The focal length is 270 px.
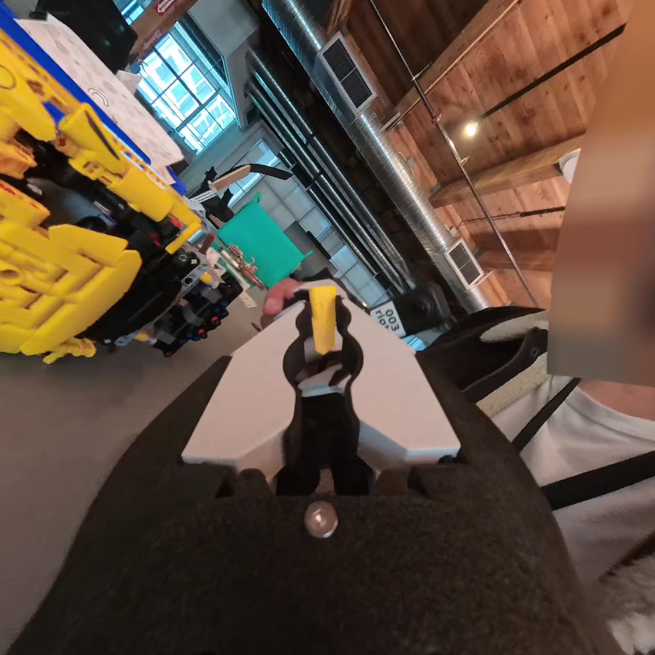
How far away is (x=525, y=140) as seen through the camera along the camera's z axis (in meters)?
2.780

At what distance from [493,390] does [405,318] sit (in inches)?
4.60

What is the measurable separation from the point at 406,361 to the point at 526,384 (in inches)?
10.31

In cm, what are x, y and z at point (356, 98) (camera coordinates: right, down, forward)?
(32.5, -255.4, 306.4)

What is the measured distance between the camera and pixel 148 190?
0.135m

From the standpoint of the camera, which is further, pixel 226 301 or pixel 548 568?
pixel 226 301

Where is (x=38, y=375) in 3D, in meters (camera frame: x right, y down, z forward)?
(-0.158, 0.026, 0.150)

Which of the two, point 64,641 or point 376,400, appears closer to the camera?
point 64,641

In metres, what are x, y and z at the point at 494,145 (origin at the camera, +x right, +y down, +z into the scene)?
(1.876, -2.049, 3.087)

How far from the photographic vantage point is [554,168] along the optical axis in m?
2.359

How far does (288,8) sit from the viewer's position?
2.799 m

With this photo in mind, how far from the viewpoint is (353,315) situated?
0.385ft

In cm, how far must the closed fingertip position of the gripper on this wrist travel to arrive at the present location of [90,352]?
14.3

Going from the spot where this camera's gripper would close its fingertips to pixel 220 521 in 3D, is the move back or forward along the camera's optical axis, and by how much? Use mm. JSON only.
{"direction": "back", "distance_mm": 103}

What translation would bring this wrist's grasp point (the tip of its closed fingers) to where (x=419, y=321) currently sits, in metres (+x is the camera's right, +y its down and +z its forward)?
(0.094, 0.008, 0.127)

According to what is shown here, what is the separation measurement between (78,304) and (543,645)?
17.3 cm

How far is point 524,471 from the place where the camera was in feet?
0.201

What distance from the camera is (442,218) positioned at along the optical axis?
4.399 m

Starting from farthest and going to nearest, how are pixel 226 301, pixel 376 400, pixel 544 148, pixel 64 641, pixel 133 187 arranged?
pixel 544 148 → pixel 226 301 → pixel 133 187 → pixel 376 400 → pixel 64 641

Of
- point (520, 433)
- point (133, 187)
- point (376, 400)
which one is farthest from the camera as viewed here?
point (520, 433)

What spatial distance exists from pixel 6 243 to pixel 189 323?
125 mm

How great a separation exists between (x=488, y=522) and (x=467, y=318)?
1.334ft

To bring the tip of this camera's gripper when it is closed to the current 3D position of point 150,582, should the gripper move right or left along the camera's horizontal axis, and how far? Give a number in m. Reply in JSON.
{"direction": "left", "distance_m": 0.027}

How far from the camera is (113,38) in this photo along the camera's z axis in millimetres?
1094

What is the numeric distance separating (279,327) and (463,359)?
1.006 ft

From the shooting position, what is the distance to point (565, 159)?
2174 millimetres

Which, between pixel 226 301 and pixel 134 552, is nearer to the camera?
pixel 134 552
